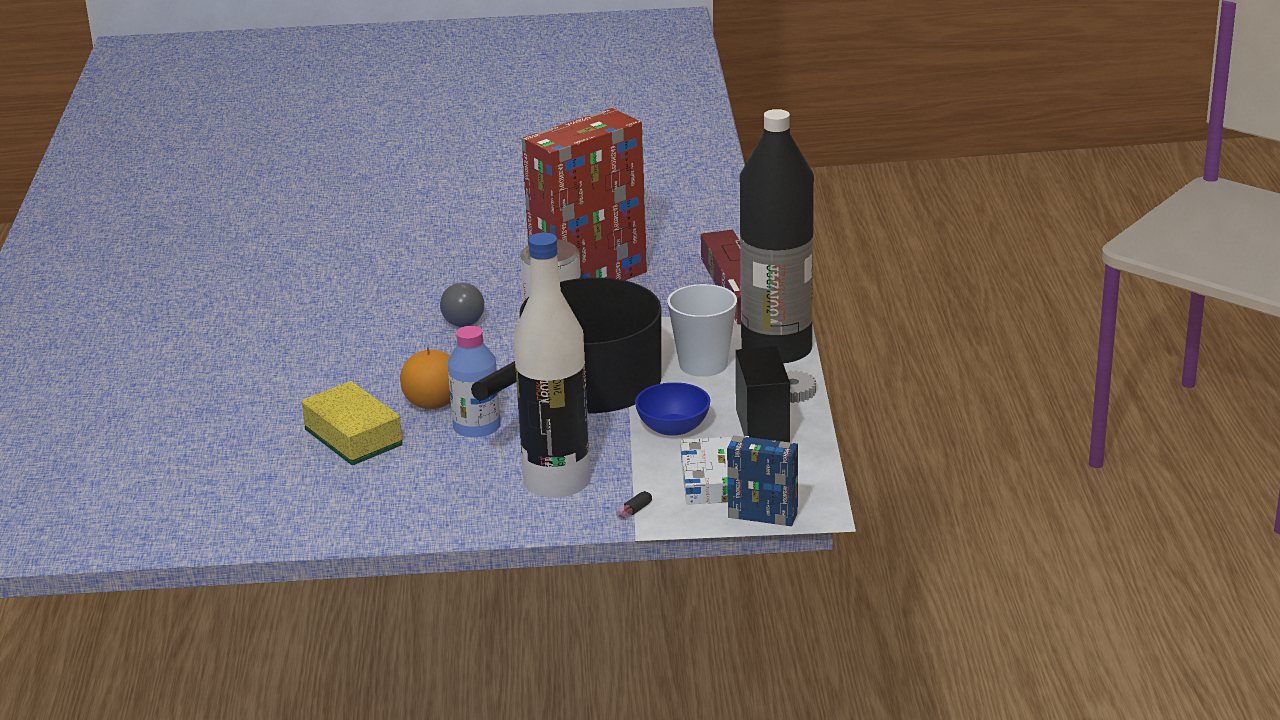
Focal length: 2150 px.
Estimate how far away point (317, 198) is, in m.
3.100
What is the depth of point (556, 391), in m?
2.327
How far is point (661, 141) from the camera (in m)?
3.239
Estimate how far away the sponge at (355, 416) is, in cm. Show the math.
Real size ~ 8.0 cm
Edge pixels: (332, 449), (371, 396)
Apparent size = sqrt((371 - 332)**2 + (449 - 396)**2) = 66 px
Depth = focal length * real size / apparent size = 2150 * 8.0 / 66 = 260.6 cm
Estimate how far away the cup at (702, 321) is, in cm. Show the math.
Real size ~ 11.5 cm
Edge pixels: (702, 284), (702, 376)
Apparent size = 376 - 284 = 92 px
Depth = focal length * real size / apparent size = 2150 * 11.5 / 92 = 268.8 cm
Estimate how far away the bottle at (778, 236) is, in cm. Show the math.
Real size ~ 8.6 cm
Edge pixels: (740, 236), (812, 236)
Apparent size = 812 - 740 = 72 px
Depth = focal length * real size / apparent size = 2150 * 8.6 / 72 = 256.8 cm
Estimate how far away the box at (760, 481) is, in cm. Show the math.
Real size ~ 7.5 cm
Edge pixels: (728, 481), (797, 481)
Apparent size = 797 - 728 = 69 px
Depth = focal length * real size / apparent size = 2150 * 7.5 / 69 = 233.7 cm
